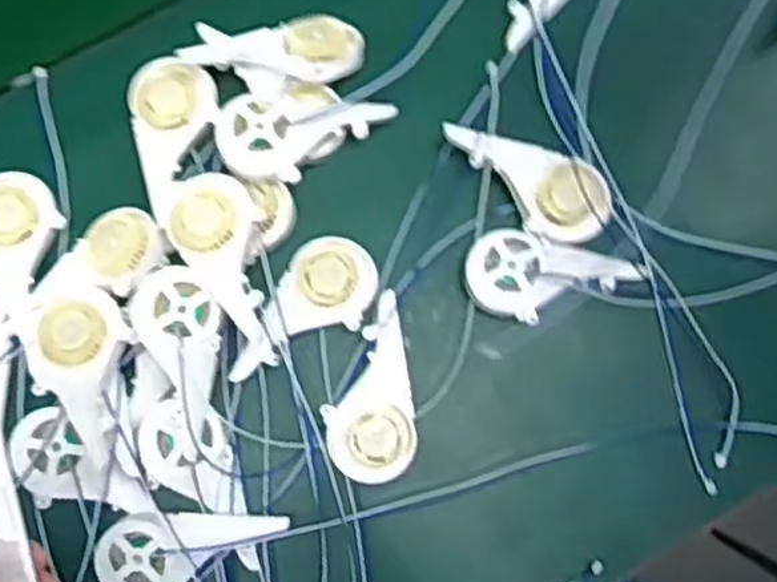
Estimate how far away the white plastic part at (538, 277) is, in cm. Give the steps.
Edges: (483, 235), (639, 281)
Actual span ≈ 8.5 cm
Span in pixels = √((639 − 483)² + (281 − 235)²) = 163 px
Focal length ≈ 880 px
Depth = focal length × actual span ÷ span in pixels = 880 × 8.5 ÷ 163 = 45.9 cm
